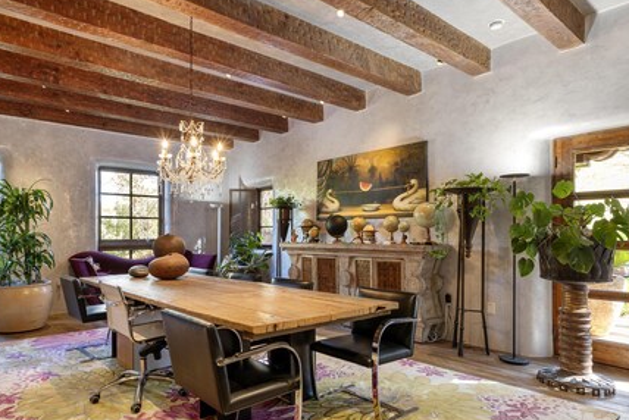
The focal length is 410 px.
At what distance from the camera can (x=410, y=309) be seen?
269 centimetres

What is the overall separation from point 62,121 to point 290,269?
12.7 ft

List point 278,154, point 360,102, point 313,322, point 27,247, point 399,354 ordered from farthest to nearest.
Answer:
point 278,154, point 360,102, point 27,247, point 399,354, point 313,322

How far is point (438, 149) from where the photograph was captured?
4.90 m

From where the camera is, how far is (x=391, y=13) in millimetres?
3263

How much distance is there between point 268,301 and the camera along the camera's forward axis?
2.48 m

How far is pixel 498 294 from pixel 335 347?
2458mm

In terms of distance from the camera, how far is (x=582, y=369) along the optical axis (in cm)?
335

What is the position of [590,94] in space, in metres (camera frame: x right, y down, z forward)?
(2.34, -0.97, 3.97)

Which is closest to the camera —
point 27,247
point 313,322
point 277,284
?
point 313,322

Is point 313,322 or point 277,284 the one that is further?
point 277,284

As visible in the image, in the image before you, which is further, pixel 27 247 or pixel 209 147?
pixel 209 147

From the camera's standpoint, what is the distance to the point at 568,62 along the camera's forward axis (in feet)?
13.5

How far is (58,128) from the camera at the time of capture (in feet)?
18.5

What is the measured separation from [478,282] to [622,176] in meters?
1.50

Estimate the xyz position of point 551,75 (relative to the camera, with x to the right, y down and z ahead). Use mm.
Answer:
(2135, -1206, 4182)

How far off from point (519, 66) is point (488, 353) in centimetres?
281

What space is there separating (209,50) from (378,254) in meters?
2.78

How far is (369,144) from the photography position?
18.2ft

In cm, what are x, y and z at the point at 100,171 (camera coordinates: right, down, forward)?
(-338, -61, 616)

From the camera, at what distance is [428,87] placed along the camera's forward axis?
16.6 ft

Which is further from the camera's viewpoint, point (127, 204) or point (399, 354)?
point (127, 204)

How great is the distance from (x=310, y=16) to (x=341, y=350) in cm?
277
